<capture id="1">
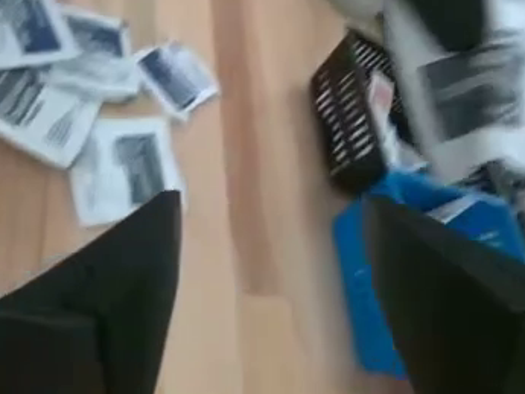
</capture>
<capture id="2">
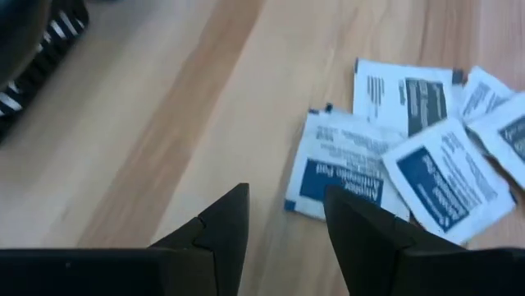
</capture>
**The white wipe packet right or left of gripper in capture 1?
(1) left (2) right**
(1)

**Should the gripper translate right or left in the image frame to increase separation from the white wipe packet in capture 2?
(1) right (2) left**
(2)

